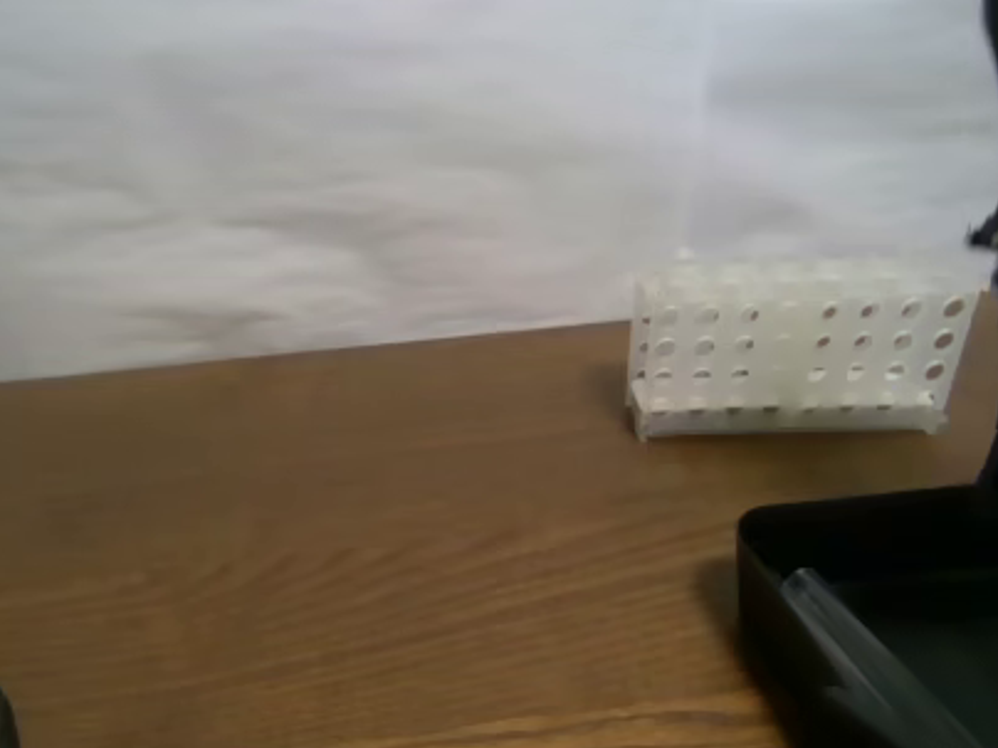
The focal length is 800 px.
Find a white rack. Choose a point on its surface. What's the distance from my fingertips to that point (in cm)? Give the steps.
Where the fingertips would meet: at (401, 737), depth ≈ 9.6 cm
White rack: at (781, 344), depth ≈ 46.3 cm
Ahead = object depth − fingertip depth = 46.3 − 9.6 = 36.7 cm
Right of the fingertips ≈ 22.2 cm
Down from the fingertips ≈ -9.2 cm
Straight-line distance = √(ahead² + right² + down²) = √(36.7² + 22.2² + (-9.2)²) = 43.9 cm
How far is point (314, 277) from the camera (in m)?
0.612
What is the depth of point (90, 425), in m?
0.554
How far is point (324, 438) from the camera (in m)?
0.518
